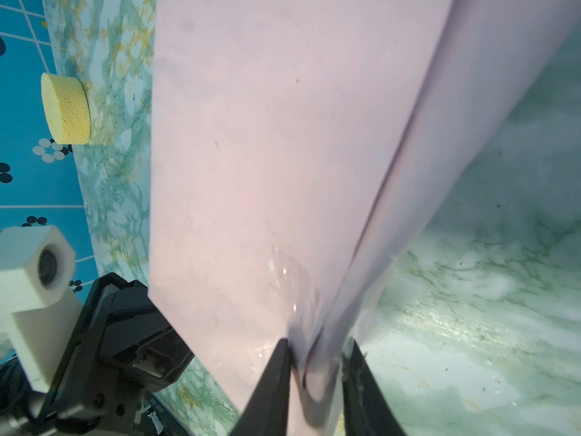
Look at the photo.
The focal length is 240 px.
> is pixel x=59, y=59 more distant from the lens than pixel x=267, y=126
Yes.
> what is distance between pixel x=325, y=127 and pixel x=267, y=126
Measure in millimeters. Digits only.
21
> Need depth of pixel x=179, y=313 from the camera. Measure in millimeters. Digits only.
144
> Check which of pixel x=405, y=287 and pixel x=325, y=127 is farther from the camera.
pixel x=405, y=287
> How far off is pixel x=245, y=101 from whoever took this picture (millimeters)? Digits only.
88
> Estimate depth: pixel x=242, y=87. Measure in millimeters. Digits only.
87
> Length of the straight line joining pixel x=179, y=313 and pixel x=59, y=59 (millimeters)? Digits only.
573
